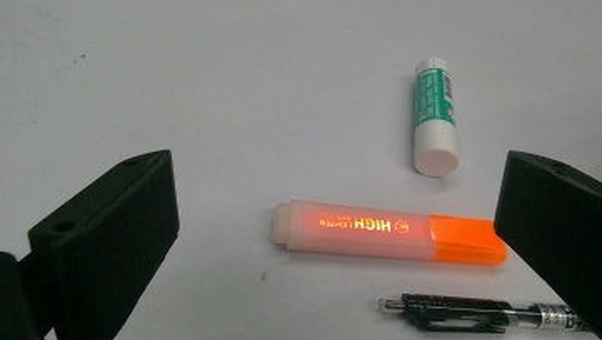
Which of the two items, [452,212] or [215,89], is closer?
[452,212]

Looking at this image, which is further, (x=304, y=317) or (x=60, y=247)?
(x=304, y=317)

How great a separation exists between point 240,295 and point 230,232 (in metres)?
0.03

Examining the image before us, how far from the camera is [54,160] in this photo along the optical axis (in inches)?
7.77

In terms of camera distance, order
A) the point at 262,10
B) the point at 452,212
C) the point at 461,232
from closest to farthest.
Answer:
the point at 461,232 → the point at 452,212 → the point at 262,10

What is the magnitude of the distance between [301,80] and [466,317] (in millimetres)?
184

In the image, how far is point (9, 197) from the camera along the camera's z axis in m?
0.18

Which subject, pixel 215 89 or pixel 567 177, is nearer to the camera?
pixel 567 177

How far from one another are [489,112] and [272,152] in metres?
0.17

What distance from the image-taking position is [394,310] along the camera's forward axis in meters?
0.17

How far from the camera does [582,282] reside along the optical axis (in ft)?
0.23

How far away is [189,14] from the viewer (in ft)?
0.98

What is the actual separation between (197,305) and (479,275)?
0.14 m

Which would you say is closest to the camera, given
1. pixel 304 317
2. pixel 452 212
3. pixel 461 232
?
pixel 304 317

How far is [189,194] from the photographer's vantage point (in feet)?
0.64

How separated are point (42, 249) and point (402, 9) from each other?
37.0 centimetres

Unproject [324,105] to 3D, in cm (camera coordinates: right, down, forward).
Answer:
(1.6, -4.5, 25.2)

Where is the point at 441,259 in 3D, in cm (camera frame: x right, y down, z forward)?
(7.2, 4.6, 18.4)

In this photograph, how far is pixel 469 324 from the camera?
0.546 ft

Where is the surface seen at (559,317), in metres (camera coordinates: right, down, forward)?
(0.125, 0.071, 0.170)

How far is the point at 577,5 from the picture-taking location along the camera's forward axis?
415mm

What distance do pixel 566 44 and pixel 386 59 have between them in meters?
0.21

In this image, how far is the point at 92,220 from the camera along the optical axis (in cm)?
6.5
